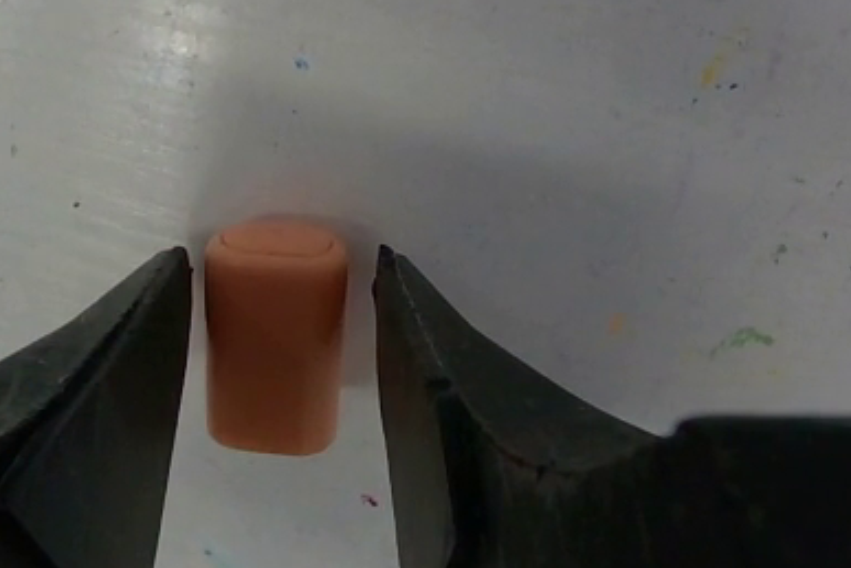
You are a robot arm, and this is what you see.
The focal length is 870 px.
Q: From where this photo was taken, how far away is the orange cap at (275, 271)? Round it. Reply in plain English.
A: The depth is 14 centimeters.
